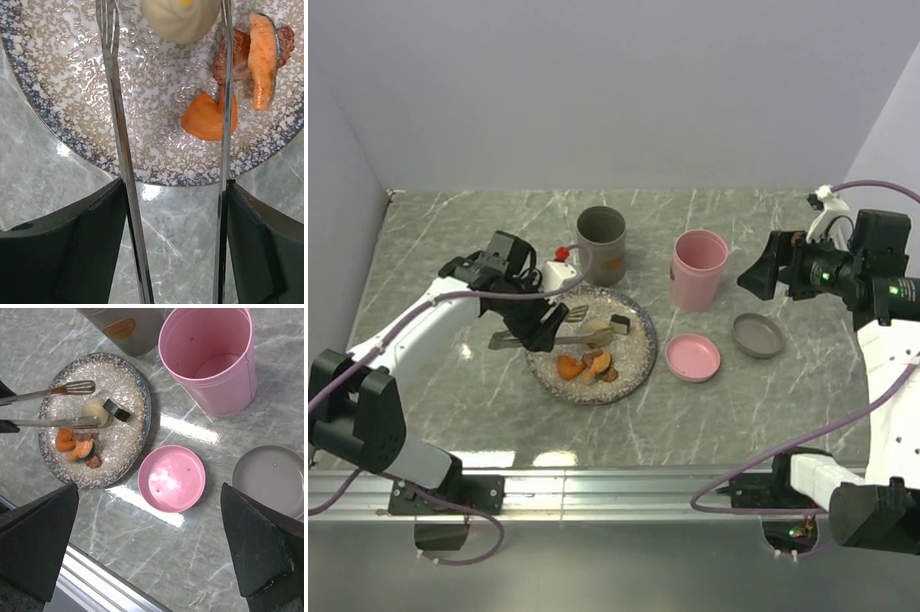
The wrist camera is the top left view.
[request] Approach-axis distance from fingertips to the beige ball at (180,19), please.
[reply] 0.100m
